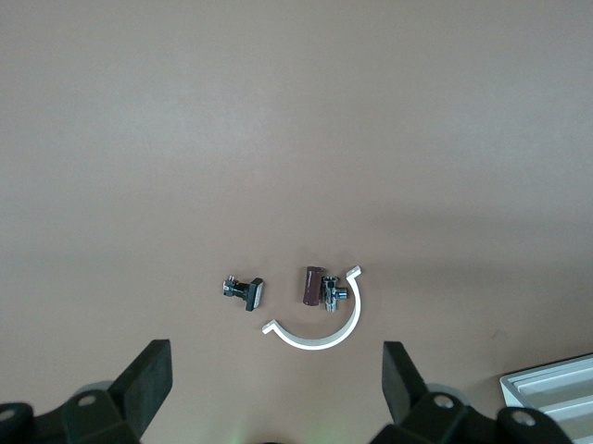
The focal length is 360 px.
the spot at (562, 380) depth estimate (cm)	60.2
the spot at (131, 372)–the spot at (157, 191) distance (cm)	53.0
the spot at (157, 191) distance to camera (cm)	60.6
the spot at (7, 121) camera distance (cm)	59.7
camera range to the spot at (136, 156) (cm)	59.8
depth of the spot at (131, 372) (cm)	12.1
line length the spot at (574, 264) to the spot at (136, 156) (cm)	75.4
